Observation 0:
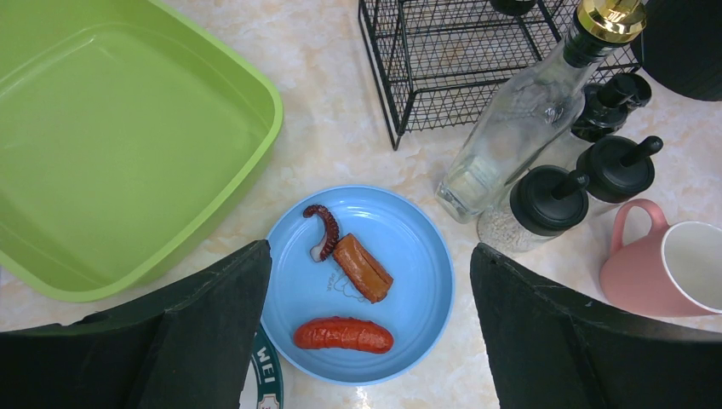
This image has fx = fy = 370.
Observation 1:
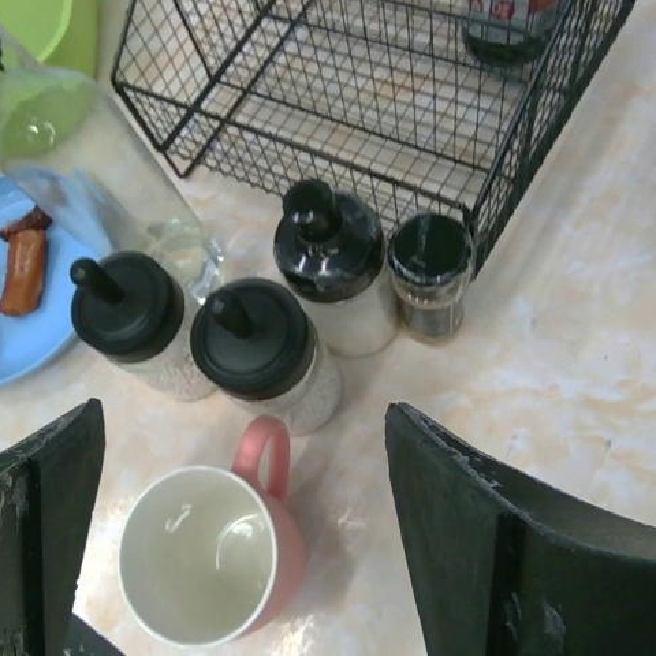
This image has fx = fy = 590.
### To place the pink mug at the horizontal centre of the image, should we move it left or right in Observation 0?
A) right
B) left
B

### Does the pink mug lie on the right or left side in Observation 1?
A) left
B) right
A

